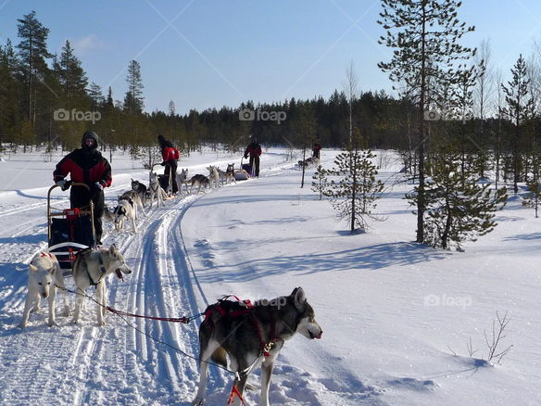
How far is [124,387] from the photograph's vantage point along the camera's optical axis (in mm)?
4326

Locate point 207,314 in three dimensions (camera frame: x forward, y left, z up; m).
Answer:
(4.08, 0.51, -0.89)

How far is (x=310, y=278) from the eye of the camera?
8.57 meters

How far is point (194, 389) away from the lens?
437 centimetres

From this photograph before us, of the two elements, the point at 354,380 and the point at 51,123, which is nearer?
the point at 354,380

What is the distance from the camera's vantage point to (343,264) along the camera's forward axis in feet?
32.5

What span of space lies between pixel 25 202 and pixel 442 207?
519 inches

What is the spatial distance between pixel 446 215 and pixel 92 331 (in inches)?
355

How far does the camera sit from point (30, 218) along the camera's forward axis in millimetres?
13384

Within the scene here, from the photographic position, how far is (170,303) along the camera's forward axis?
6.69 meters

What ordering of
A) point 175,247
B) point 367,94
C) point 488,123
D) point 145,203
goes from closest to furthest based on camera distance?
1. point 175,247
2. point 145,203
3. point 488,123
4. point 367,94

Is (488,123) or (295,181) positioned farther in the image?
(488,123)

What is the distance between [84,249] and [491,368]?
5127mm

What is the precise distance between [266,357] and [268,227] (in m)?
9.85

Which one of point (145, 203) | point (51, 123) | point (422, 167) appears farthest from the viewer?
point (51, 123)

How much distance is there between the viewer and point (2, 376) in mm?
4414

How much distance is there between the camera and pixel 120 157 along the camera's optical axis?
152 ft

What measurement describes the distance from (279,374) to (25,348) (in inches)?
102

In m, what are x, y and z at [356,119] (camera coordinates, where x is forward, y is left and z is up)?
(49.31, -8.32, 8.23)

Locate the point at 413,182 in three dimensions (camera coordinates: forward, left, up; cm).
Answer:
(2274, -633, 95)

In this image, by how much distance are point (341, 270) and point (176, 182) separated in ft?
37.9

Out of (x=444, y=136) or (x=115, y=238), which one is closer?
(x=115, y=238)

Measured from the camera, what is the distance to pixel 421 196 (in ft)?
40.2
